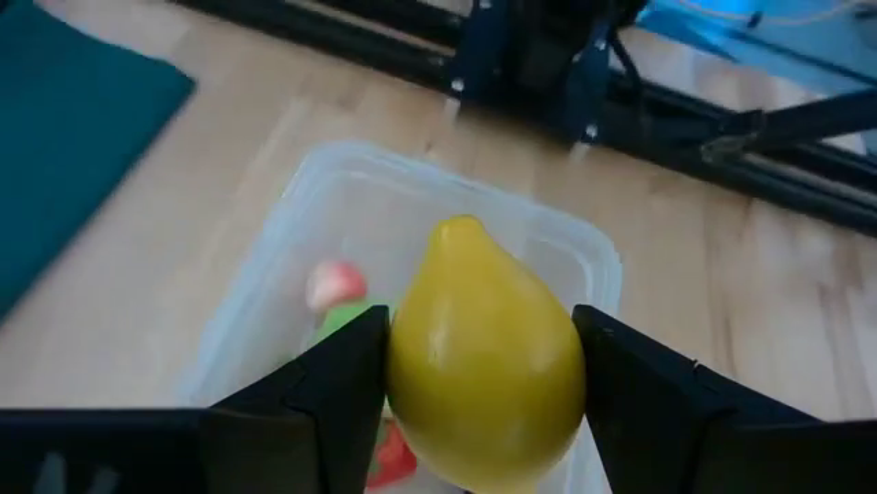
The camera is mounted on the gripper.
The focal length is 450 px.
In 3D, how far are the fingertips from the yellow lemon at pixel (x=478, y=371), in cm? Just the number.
2.7
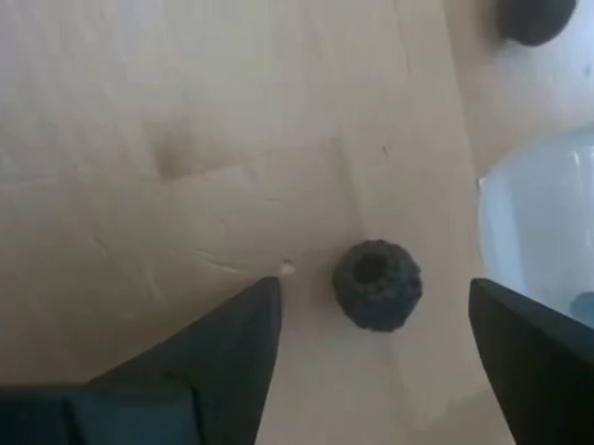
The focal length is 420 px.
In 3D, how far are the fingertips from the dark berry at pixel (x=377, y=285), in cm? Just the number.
0.4
